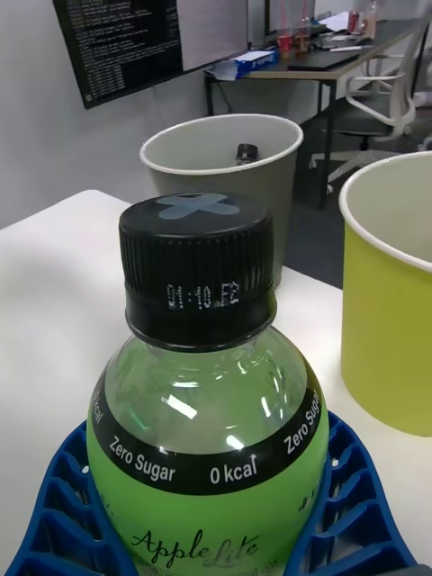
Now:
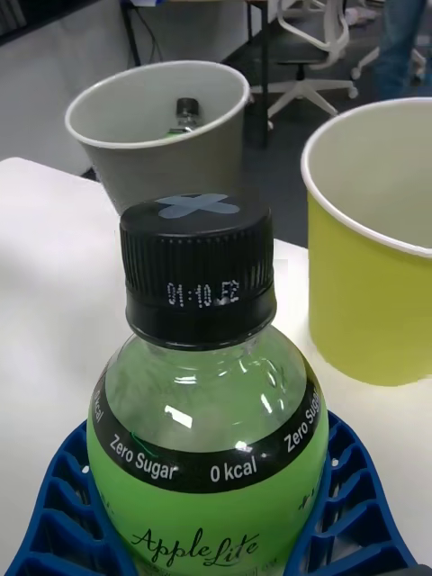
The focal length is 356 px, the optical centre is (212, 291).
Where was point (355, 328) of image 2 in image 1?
[383, 362]
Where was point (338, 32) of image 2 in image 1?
[404, 110]
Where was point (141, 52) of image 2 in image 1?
hidden
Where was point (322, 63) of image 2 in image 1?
[386, 136]
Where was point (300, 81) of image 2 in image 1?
[363, 151]
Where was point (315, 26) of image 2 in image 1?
[382, 104]
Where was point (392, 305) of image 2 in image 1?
[420, 335]
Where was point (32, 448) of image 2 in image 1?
[56, 438]
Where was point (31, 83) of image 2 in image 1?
[118, 135]
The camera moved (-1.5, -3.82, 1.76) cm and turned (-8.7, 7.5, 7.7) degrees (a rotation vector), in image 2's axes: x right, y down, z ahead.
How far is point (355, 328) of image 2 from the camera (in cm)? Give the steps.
Same point in image 1: (383, 362)
Lens distortion: small
Corrected for the turn = (383, 362) rotated by (8.7, -7.5, -7.7) degrees = (331, 286)
Disparity in y = 286 - 328 = -42 px
Pixels from centre = 286 - 291 = -5 px
Depth = (focal length * move down - pixels from centre * move ahead) / disparity = (356 * (-3.82) - (-5) * 1.76) / (-42) = (-1359.92 - (-8.8)) / (-42) = -1351.12 / (-42) = 32.2 cm
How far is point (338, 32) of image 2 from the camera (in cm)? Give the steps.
Same point in image 1: (404, 110)
Lens distortion: small
Corrected for the turn = (404, 110) rotated by (8.7, -7.5, -7.7) degrees = (333, 26)
Disparity in y = 26 - 32 = -6 px, too small to triangulate
Estimated depth ≈ 182.4 cm
